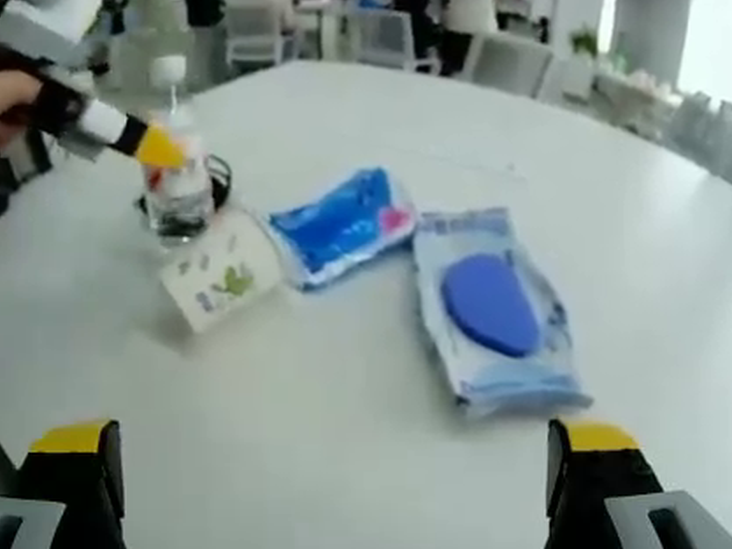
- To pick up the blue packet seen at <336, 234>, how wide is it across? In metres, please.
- 0.071 m
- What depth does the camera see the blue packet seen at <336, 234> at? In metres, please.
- 0.331 m
